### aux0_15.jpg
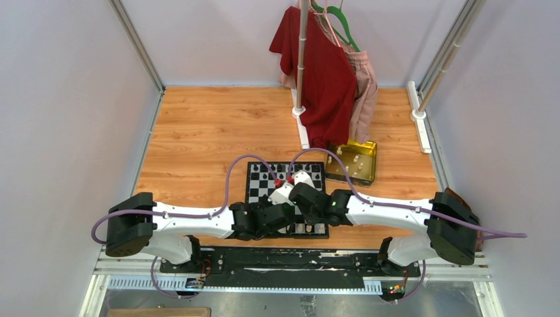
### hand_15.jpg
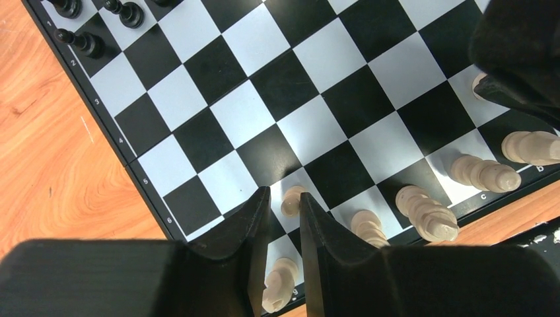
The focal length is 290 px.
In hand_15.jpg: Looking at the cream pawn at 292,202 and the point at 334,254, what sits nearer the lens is the point at 334,254.
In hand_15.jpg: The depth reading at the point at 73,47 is 19.3 centimeters.
